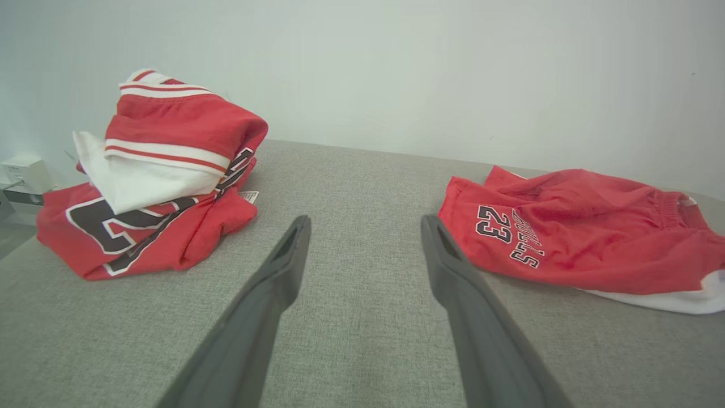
Quick one: depth of point 213,198? Answer: Approximately 244 mm
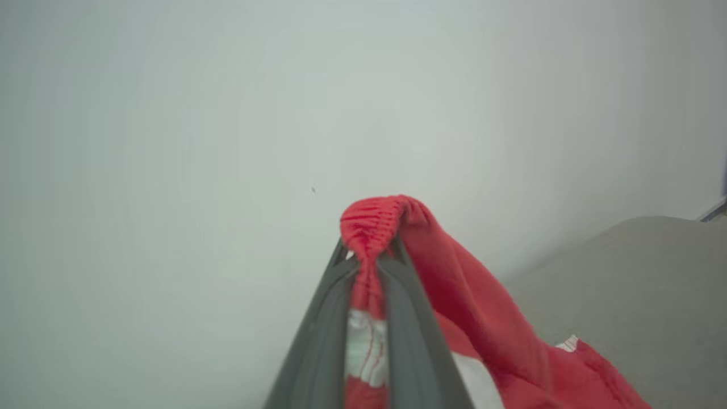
Quick one: depth of point 124,270? Answer: Approximately 388 mm
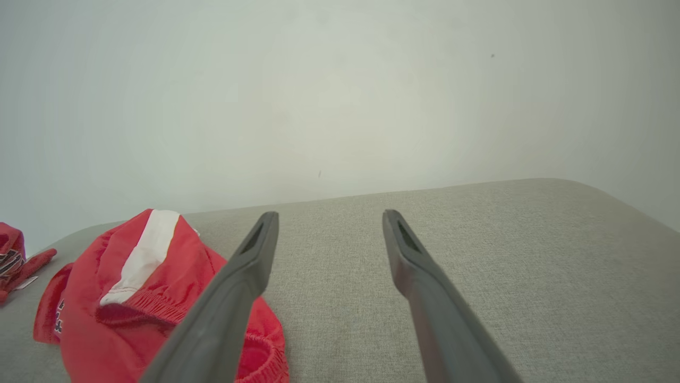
Quick one: depth of point 322,34? Answer: Approximately 505 mm
